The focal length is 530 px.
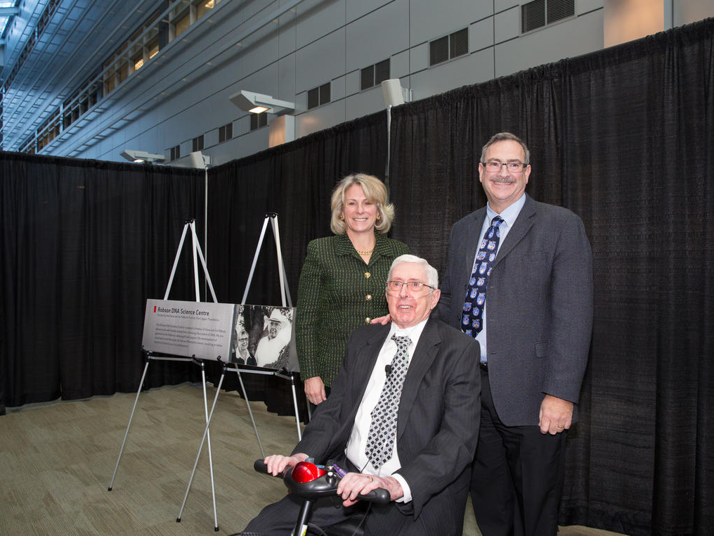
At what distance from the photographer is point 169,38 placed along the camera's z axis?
30.1 feet

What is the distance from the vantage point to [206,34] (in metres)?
8.04

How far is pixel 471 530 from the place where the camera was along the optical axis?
2.85 m

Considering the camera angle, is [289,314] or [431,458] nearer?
[431,458]

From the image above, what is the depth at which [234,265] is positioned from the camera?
20.3ft

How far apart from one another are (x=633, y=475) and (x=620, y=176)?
1.54 metres

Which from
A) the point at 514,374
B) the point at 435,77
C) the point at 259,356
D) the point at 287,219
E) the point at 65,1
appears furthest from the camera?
the point at 65,1

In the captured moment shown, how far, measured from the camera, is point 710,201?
2394mm

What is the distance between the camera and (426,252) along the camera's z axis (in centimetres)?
374

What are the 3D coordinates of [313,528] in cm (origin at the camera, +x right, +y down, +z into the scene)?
(-12, 74, 150)

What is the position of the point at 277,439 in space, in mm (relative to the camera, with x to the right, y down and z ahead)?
(-660, 1431, 4410)

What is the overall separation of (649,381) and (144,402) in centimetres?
498

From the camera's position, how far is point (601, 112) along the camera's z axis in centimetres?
279

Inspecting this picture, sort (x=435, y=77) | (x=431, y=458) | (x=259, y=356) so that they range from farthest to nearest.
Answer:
(x=435, y=77), (x=259, y=356), (x=431, y=458)

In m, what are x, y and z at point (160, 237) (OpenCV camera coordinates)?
(-2.37, -0.37, 6.39)

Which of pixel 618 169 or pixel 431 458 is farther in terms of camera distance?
pixel 618 169

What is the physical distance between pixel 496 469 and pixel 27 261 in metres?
5.44

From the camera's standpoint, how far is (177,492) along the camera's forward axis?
338 cm

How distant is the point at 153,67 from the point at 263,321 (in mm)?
8284

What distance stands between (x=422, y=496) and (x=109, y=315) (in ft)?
17.7

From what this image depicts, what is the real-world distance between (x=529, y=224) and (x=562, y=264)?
0.62 feet

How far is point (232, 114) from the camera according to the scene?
740cm

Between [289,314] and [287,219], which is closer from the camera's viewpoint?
[289,314]
